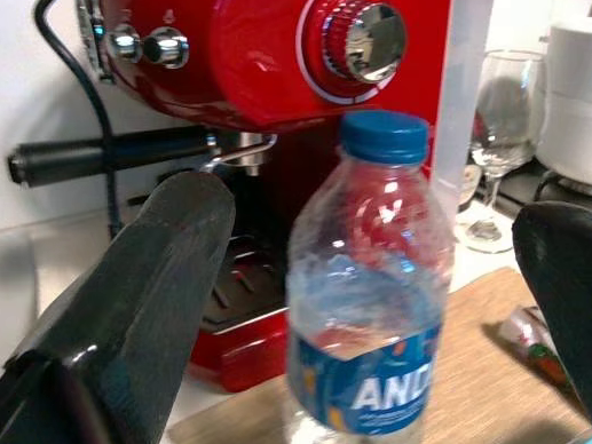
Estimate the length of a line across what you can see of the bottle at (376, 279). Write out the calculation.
Actual span: about 6.0 cm
Edges: (287, 278), (449, 281)
Apparent span = sqrt((449 - 287)^2 + (281 - 278)^2) = 162 px
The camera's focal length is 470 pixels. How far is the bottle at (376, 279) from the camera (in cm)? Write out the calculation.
Distance = focal length * actual span / apparent span = 470 * 6.0 / 162 = 17.4 cm
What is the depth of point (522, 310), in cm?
34.7
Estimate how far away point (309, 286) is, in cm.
16.8
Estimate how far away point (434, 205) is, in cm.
17.0
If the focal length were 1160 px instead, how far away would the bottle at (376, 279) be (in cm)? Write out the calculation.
Distance = focal length * actual span / apparent span = 1160 * 6.0 / 162 = 43.0 cm
